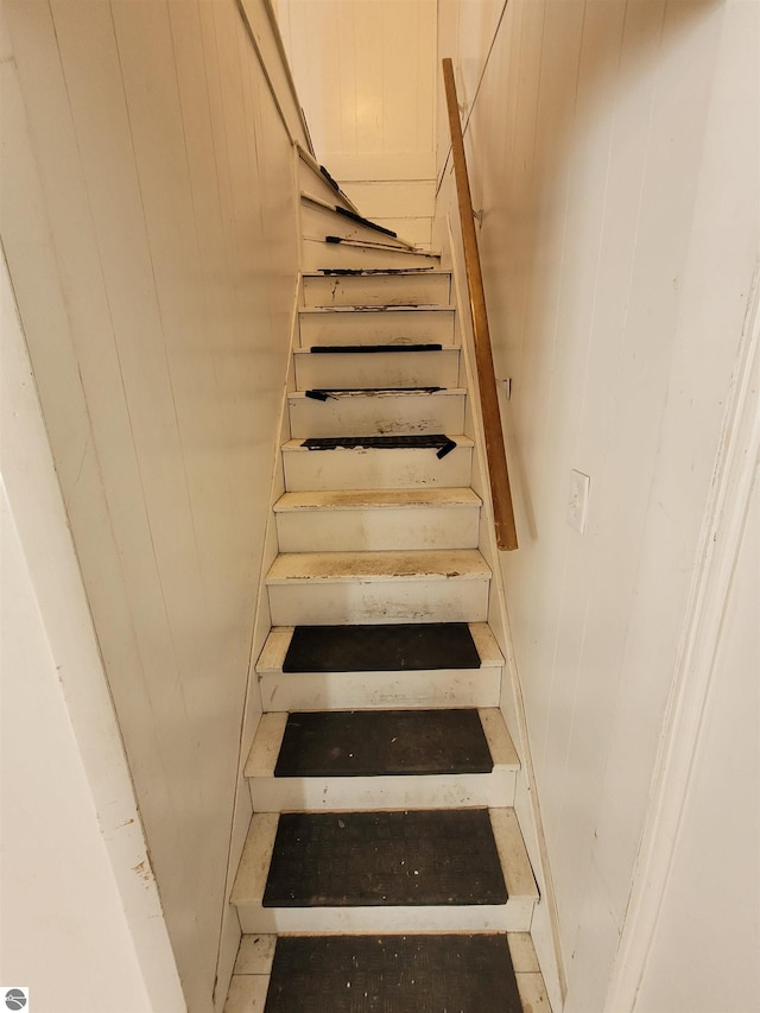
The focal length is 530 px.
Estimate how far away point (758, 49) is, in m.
0.646
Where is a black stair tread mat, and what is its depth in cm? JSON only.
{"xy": [385, 859], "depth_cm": 136.1}
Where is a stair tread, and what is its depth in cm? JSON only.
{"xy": [266, 844], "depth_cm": 140.2}
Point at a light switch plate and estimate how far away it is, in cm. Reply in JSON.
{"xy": [578, 500], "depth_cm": 106.6}
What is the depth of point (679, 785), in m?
0.777
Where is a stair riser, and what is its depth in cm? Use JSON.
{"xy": [390, 919], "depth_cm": 129.6}
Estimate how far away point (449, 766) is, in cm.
143.2
